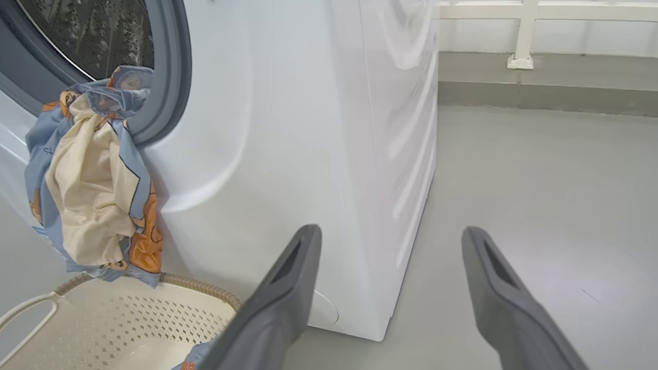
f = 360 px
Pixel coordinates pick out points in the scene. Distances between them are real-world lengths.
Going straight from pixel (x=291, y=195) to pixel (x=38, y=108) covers thirty-two centimetres.
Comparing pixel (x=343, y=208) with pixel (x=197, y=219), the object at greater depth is pixel (x=197, y=219).
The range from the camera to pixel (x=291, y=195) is thirty-three centimetres.
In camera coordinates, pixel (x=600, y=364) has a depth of thirty-nine centimetres.
